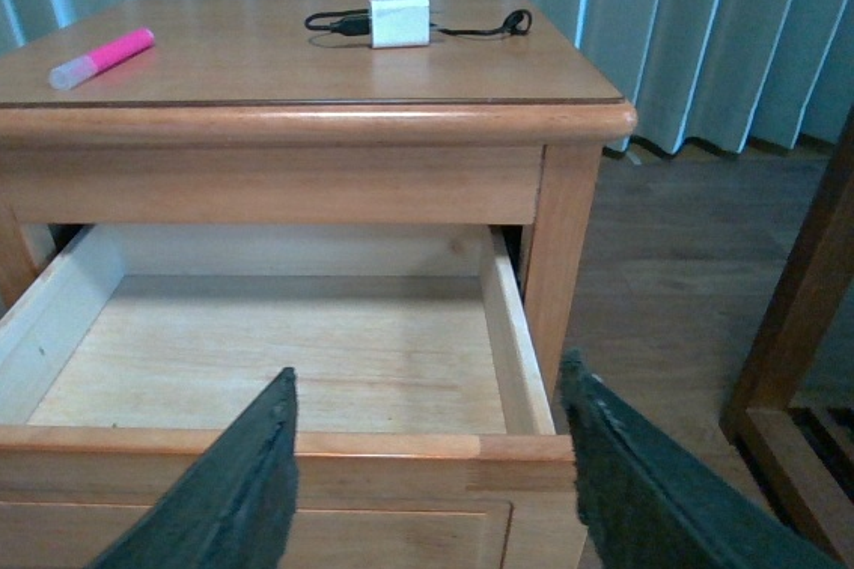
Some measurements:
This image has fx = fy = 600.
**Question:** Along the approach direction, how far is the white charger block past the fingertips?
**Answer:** 431 millimeters

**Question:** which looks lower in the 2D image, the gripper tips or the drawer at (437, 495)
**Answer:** the drawer at (437, 495)

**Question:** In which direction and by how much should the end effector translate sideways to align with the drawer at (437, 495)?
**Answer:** right by 21 millimeters

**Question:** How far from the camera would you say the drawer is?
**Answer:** 269 millimeters

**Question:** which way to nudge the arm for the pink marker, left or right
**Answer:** left

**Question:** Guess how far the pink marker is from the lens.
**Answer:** 408 millimeters

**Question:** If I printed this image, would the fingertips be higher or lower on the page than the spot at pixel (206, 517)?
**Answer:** higher

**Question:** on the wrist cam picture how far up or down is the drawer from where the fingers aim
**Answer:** down by 162 millimeters

